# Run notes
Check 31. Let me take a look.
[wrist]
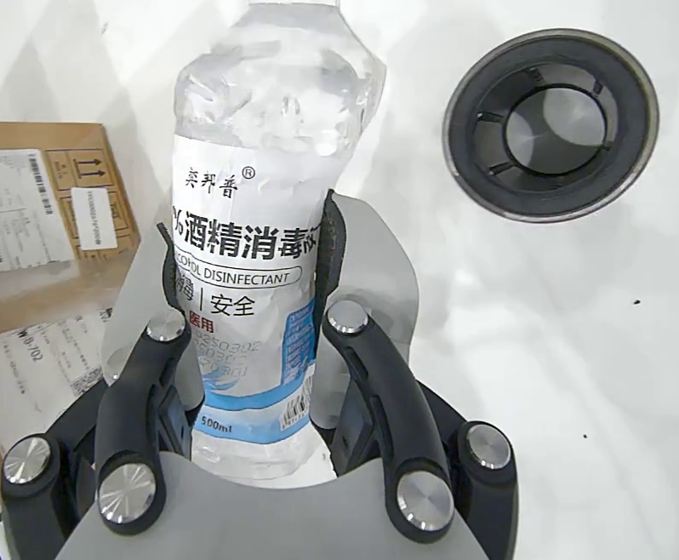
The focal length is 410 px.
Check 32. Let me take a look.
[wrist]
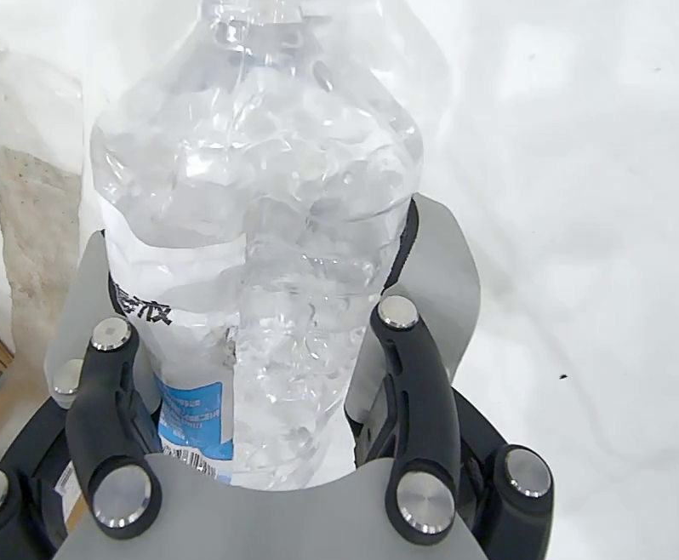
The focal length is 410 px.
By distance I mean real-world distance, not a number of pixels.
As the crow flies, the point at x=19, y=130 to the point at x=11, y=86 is 18 millimetres.
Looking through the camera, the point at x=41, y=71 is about 120 millimetres away.
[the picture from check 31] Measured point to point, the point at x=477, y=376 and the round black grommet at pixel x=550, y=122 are 124 millimetres apart.
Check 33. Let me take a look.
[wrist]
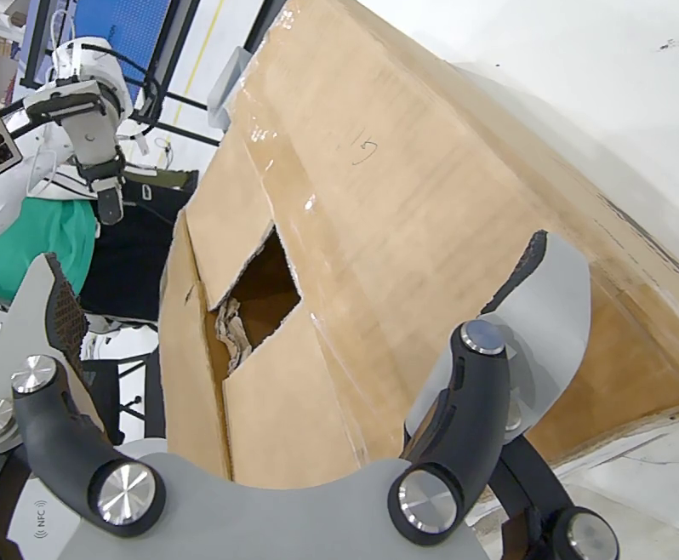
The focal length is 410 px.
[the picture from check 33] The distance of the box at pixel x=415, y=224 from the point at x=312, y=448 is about 121 millimetres.
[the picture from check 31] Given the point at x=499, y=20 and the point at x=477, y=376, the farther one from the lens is the point at x=477, y=376.
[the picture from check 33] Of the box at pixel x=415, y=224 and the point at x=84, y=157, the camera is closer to the box at pixel x=415, y=224.
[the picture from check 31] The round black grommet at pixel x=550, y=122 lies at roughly 165 millimetres from the camera.
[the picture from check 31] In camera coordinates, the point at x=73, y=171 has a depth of 302 millimetres.
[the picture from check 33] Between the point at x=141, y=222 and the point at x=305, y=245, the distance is 768 millimetres.
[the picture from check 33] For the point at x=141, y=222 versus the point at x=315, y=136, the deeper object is the point at x=141, y=222.
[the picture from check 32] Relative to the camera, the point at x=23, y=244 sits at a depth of 176 millimetres.
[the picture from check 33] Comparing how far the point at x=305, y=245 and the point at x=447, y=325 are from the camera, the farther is the point at x=305, y=245.
